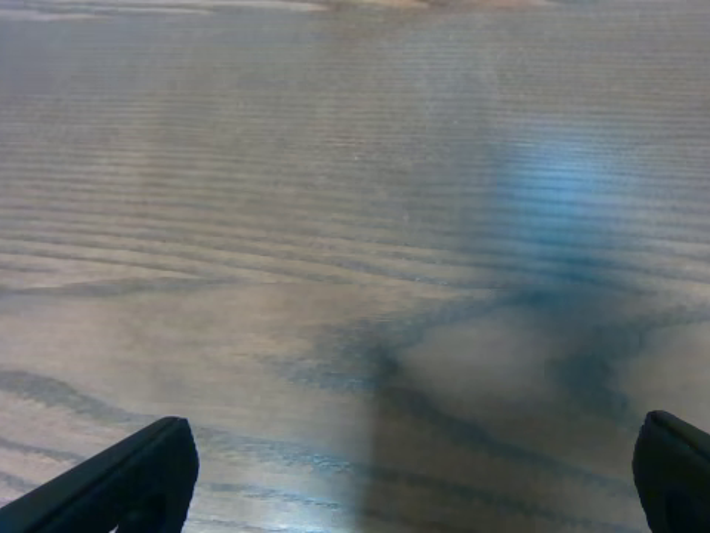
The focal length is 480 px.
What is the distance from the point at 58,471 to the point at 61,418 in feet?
0.070

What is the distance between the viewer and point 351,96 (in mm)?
261

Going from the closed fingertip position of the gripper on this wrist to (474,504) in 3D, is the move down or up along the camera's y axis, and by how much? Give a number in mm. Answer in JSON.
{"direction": "down", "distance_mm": 52}

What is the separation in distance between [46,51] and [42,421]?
9.24 inches

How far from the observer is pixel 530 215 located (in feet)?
0.697

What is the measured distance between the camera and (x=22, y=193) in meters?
0.273

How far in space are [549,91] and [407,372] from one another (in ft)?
0.533

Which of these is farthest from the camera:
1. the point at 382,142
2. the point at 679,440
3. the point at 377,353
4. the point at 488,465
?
the point at 382,142

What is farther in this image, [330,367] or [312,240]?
[312,240]

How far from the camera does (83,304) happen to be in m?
0.237

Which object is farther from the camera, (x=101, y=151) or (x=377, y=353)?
(x=101, y=151)

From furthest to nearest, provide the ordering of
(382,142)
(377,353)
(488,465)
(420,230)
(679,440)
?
(382,142)
(420,230)
(377,353)
(488,465)
(679,440)

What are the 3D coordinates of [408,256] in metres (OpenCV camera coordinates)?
(0.025, -0.004, 0.216)

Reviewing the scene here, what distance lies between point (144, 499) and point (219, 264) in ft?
0.508

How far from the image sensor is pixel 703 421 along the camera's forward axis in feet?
0.541

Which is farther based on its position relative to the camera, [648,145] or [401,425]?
[648,145]

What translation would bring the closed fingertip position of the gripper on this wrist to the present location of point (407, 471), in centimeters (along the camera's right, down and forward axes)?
(1.1, 4.3, 8.4)

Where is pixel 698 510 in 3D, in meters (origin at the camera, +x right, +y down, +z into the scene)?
(0.048, 0.034, 0.062)

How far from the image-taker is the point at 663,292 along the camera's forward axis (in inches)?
7.36

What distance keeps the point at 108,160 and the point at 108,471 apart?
0.235 meters

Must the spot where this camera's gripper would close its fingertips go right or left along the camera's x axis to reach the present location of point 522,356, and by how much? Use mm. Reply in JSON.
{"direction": "right", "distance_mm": 59}

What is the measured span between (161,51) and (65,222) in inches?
4.74

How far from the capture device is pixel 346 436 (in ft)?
0.620

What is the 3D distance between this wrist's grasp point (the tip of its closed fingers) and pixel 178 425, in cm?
4.3

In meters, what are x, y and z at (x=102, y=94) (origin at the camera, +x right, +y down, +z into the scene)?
(-0.146, -0.101, 0.295)

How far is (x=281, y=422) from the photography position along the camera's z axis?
19.6 centimetres

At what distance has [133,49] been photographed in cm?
30.8
